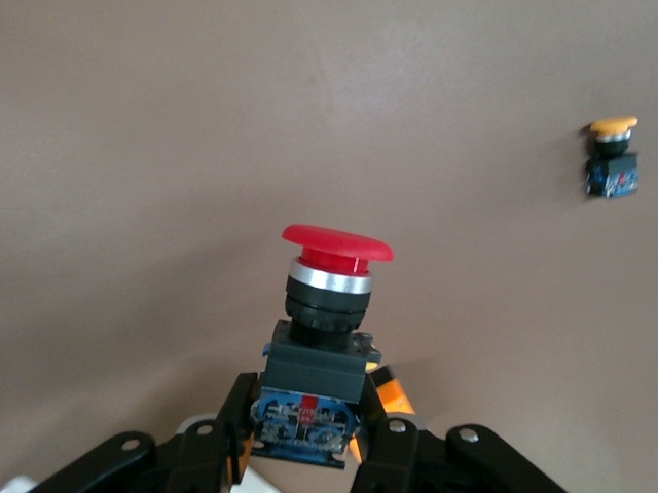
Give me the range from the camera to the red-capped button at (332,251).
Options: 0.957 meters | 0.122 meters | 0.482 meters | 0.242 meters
0.122 meters
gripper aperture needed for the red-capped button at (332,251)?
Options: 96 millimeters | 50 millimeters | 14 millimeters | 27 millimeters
14 millimeters
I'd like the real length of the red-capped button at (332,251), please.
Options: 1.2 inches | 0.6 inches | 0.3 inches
1.2 inches
